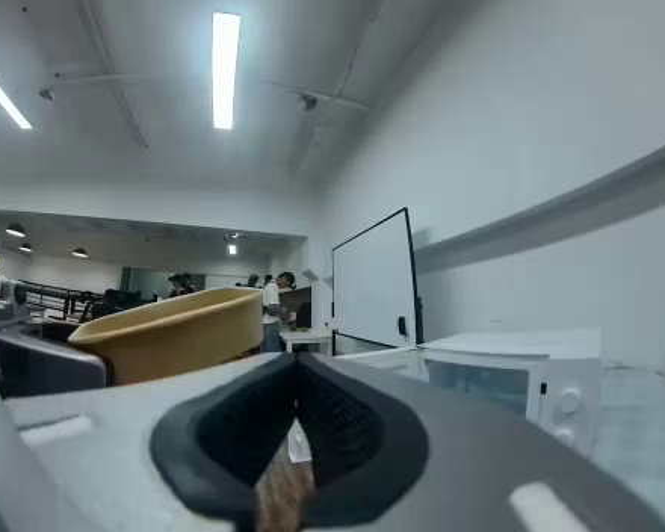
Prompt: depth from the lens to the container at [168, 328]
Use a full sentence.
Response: The container at [168, 328] appears at a camera distance of 13 centimetres.

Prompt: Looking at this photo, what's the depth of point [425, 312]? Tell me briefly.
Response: Point [425, 312] is at a depth of 167 centimetres.

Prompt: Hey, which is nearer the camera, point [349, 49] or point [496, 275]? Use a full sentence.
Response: Looking at point [349, 49] and point [496, 275], what sits nearer the lens is point [496, 275].

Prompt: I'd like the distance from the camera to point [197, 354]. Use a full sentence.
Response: As far as I can tell, point [197, 354] is 15 centimetres from the camera.

